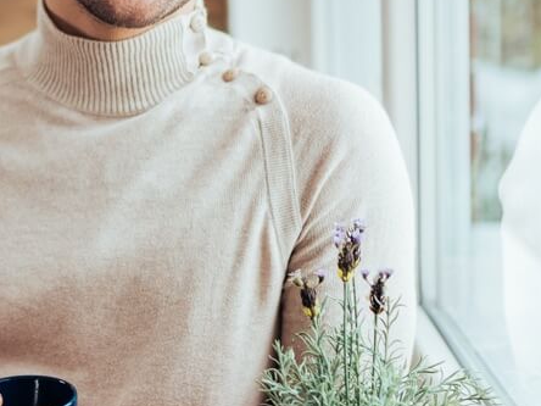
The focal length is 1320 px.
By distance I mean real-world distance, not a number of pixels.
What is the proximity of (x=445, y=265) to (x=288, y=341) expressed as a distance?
37 cm

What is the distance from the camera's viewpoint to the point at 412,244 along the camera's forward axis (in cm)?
134

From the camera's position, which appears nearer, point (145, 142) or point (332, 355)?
point (332, 355)

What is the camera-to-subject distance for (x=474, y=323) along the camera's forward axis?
152cm

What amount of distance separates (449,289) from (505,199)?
0.31 metres

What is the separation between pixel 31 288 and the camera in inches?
52.8

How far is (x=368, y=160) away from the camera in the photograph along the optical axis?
1.33 meters

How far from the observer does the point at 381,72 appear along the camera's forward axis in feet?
5.78

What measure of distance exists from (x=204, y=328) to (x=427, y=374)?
0.84ft

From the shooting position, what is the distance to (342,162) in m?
1.32

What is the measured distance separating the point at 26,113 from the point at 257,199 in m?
0.28

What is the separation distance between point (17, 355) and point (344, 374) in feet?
1.40

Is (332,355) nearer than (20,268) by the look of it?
Yes

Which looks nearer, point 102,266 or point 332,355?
point 332,355

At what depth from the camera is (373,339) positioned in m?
1.10

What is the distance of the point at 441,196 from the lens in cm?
167

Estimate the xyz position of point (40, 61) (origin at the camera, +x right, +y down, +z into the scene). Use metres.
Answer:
(-0.25, -0.16, 1.44)

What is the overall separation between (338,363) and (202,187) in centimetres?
33

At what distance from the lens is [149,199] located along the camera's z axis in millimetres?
1349

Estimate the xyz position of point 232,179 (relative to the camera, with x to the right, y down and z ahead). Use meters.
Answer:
(-0.04, -0.02, 1.35)

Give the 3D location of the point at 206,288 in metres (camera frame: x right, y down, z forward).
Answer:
(-0.06, 0.09, 1.32)
